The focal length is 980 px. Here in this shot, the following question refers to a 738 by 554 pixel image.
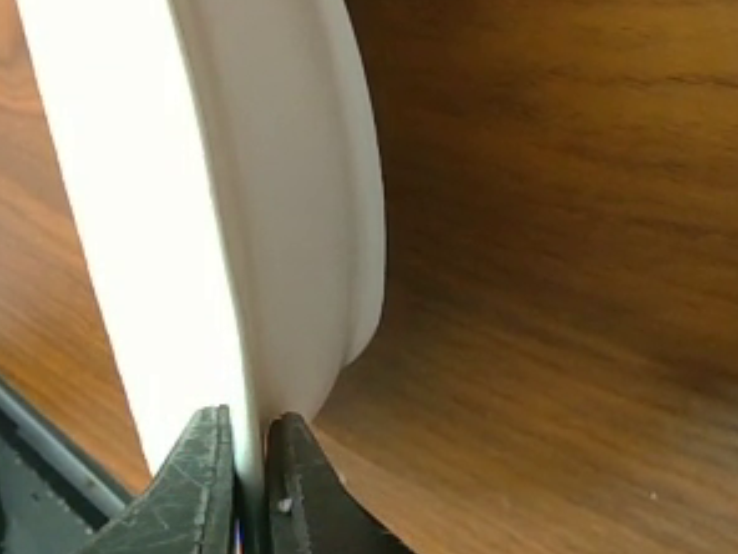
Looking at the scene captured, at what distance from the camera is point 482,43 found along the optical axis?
6.86 inches

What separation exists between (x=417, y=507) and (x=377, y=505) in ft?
0.047

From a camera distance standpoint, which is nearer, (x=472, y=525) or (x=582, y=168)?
(x=582, y=168)

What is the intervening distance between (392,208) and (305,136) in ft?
0.228

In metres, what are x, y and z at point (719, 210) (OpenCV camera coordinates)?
(0.051, -0.010, 0.152)

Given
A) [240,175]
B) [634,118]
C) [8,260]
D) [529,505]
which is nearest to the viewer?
[240,175]

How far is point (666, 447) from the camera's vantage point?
171 mm

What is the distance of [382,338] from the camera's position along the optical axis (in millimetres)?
217

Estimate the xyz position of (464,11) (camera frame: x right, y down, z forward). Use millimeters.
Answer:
(16, -46, 174)

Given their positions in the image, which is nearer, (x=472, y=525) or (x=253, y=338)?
(x=253, y=338)

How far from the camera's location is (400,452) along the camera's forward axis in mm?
225

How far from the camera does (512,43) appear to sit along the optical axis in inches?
6.67

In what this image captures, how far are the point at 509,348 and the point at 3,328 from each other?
277 mm

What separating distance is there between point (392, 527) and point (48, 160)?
16.9cm

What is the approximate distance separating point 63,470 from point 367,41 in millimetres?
270

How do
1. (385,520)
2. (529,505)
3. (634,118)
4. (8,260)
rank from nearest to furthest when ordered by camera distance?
(634,118), (529,505), (385,520), (8,260)

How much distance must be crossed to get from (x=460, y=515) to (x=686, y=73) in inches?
4.28

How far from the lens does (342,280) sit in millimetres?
147

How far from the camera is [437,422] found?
213 mm

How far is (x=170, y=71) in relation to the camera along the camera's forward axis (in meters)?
0.113

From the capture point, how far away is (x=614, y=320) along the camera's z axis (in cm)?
17.1

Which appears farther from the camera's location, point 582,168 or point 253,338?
point 582,168

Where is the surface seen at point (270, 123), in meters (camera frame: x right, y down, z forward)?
(-0.013, -0.020, 0.129)
